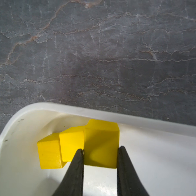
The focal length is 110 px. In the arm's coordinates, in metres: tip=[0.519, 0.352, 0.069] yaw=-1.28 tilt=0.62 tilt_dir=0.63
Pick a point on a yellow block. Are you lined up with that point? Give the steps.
Yellow block: at (100, 146)
Spot straight below the gripper: (98, 157)
Offset right in the image ≈ 0.005 m
Offset up in the image ≈ 0.012 m
Image right, in the arm's axes = (cos(yaw), sin(yaw)) = (cos(-1.28), sin(-1.28)) = (0.287, -0.958)
Image up, in the arm's axes = (-sin(yaw), cos(yaw)) = (0.958, 0.287)
Move = offset right × image right + offset up × image up = 0.005 × (0.287, -0.958) + 0.012 × (0.958, 0.287) = (0.013, -0.001) m
Goal = tip + move = (0.519, 0.352) + (0.013, -0.001) = (0.532, 0.351) m
Length of the move = √(0.013² + (-0.001)²) = 0.013 m
Lined up (within 0.02 m)? 0.013 < 0.02, so yes
